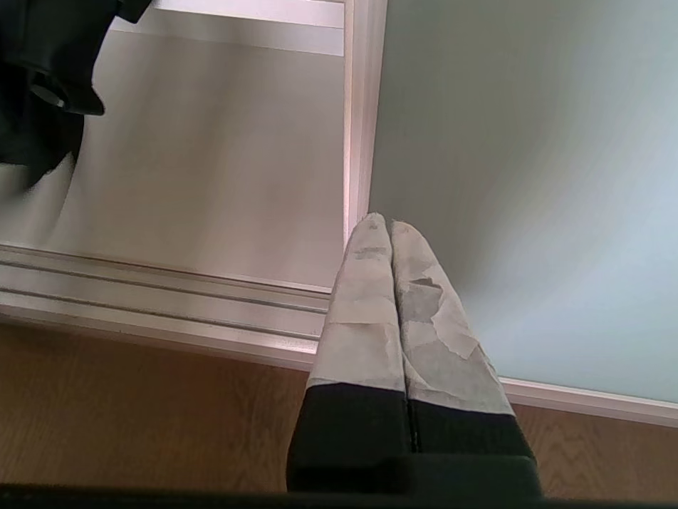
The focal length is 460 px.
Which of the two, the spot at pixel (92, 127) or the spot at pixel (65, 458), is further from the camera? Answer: the spot at pixel (92, 127)
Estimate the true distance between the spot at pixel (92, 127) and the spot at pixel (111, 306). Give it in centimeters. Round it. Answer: 29 cm
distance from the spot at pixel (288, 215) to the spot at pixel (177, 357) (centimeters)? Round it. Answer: 24 cm
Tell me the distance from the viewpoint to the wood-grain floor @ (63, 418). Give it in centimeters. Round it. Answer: 57 cm
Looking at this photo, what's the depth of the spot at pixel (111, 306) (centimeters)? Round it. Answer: 58 cm
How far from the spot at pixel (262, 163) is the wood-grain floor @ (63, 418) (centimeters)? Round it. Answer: 43 cm
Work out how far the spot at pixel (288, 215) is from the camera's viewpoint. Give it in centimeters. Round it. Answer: 63 cm
